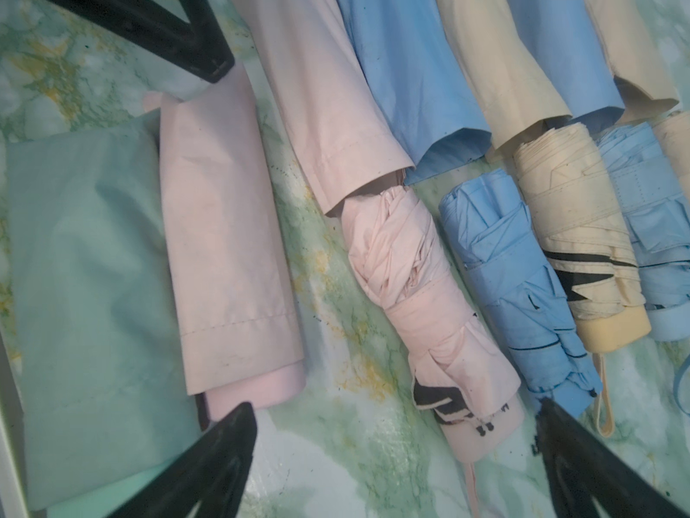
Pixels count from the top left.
Is the gripper's aim off the crinkled pink umbrella at (429, 287) by no more than 4 cm? Write 1 for yes and 0 for no.
1

would 14 cm of forward travel leave the gripper short of the crinkled pink umbrella at (429, 287)
Write 1 for yes and 0 for no.
0

